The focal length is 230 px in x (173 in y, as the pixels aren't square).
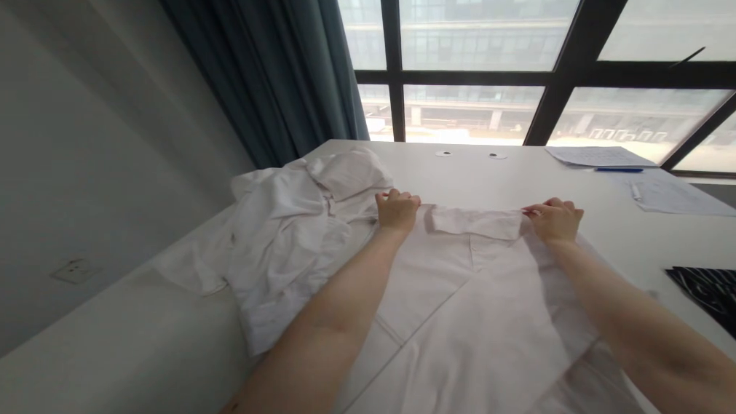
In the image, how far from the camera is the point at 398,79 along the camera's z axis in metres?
1.132

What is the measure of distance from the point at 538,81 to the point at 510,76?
0.140 meters

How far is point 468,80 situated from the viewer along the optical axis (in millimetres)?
1178

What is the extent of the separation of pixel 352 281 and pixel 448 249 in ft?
0.714

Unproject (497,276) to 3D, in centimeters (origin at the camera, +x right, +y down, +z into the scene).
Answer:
(20.9, 15.0, 32.8)

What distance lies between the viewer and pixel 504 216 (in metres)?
0.414

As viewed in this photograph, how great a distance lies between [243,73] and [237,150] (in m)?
0.462

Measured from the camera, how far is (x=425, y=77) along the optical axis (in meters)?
1.219

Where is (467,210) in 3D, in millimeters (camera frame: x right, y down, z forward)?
(208, 11, 439)

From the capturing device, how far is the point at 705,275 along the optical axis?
9.34 inches

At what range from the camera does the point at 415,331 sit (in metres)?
0.285

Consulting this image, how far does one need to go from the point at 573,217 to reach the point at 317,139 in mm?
1279

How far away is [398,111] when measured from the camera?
1.277 m

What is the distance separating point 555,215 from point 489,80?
47.53 inches

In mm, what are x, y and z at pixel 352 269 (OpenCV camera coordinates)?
(-15, 97, 275)

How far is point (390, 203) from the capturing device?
428mm

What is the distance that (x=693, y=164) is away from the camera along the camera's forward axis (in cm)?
90.0
